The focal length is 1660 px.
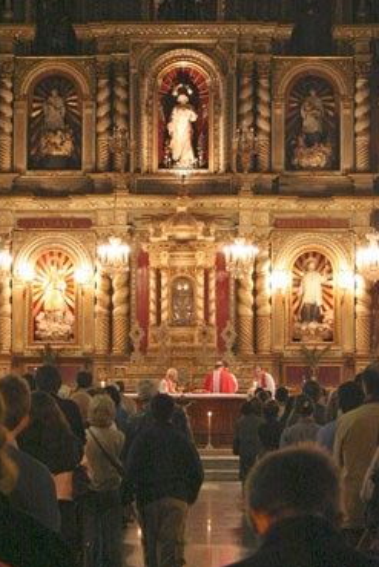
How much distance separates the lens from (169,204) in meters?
34.9

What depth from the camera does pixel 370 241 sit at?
3392 cm

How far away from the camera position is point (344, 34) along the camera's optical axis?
3547cm

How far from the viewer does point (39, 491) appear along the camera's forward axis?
23.0 feet

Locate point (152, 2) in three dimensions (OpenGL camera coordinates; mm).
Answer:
(-789, 6033, -35428)

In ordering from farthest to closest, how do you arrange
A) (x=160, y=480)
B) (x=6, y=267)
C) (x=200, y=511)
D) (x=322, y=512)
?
(x=6, y=267), (x=200, y=511), (x=160, y=480), (x=322, y=512)

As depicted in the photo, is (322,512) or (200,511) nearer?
(322,512)

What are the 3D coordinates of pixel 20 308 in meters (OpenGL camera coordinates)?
(-3.56, -0.53, -35.03)

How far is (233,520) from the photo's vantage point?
20.3m

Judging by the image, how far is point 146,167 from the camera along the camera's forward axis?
35264mm

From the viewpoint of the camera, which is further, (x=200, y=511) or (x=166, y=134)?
(x=166, y=134)

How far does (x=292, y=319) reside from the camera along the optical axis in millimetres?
35214

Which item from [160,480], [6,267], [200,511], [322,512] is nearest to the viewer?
[322,512]

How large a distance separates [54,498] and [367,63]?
29.2 meters

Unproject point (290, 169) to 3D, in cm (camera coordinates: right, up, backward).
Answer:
(218, 246, -3561)

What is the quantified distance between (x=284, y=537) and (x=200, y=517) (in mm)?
16735

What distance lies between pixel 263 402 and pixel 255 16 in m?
15.8

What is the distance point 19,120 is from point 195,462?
79.6ft

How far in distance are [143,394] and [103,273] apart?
55.9 ft

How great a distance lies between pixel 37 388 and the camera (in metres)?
11.8

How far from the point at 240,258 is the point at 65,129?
4962mm

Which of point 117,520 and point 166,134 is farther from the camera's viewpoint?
point 166,134

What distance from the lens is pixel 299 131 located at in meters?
35.8
